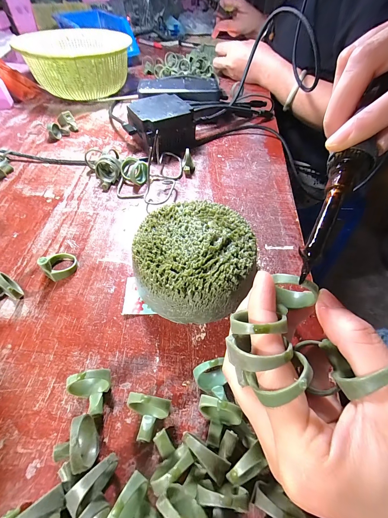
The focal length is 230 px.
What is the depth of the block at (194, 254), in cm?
20.3
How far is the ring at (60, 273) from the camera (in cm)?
21.5
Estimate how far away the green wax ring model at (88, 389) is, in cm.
15.2
